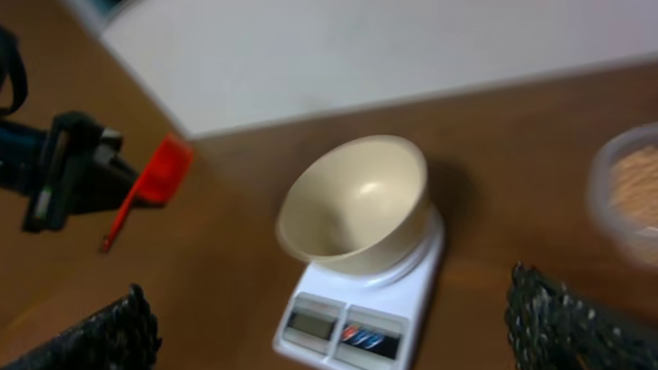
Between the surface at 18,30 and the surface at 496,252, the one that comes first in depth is the surface at 496,252.
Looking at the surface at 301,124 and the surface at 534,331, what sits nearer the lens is the surface at 534,331.
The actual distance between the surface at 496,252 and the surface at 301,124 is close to 20.4 in.
